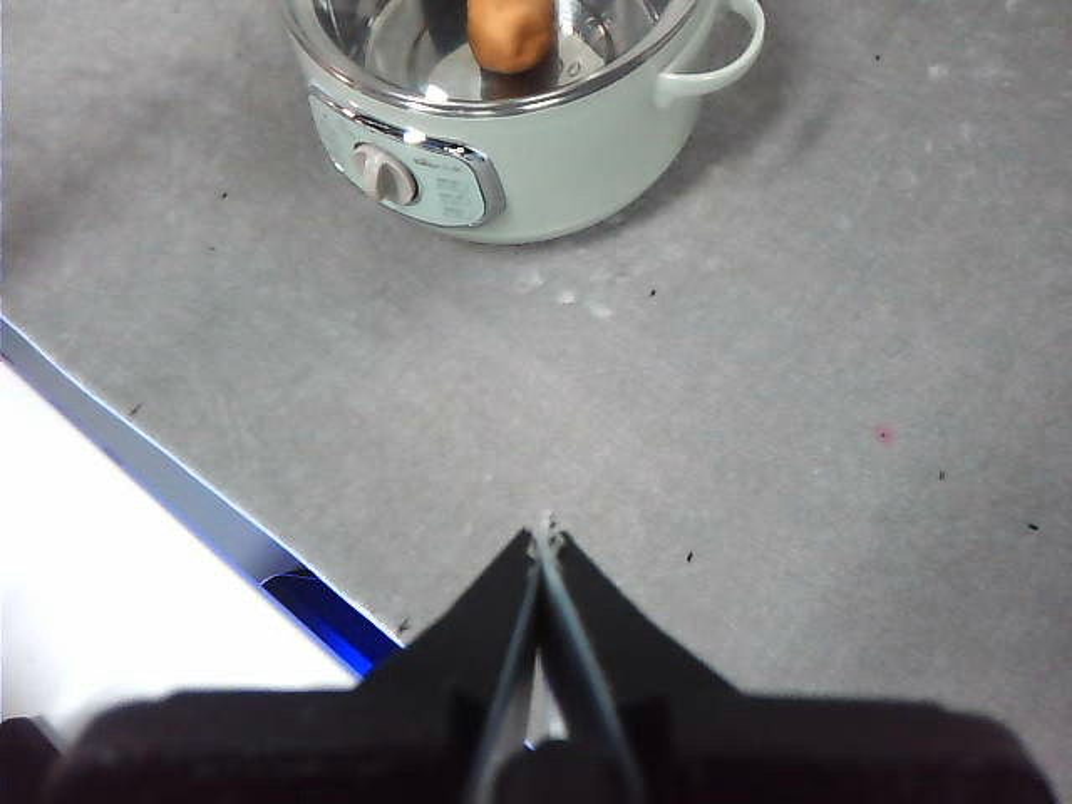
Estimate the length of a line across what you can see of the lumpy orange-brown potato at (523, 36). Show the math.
Physical size ≈ 5.1 cm
Edges: (469, 36), (555, 36)
Size in pixels = 555 - 469 = 86 px
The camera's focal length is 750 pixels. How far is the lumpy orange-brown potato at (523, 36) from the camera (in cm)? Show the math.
Distance from the camera = focal length * physical size / size in pixels = 750 * 5.1 / 86 = 44.5 cm
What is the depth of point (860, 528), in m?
0.415
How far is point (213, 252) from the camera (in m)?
0.502
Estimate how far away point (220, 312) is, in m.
0.486
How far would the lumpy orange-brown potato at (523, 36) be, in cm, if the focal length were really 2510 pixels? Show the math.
Distance from the camera = focal length * physical size / size in pixels = 2510 * 5.1 / 86 = 148.8 cm
